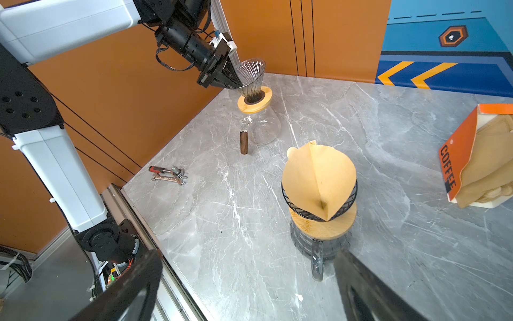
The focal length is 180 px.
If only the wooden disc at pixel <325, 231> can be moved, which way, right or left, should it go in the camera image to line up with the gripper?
left
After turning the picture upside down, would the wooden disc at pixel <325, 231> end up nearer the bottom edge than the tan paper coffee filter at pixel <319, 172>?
no
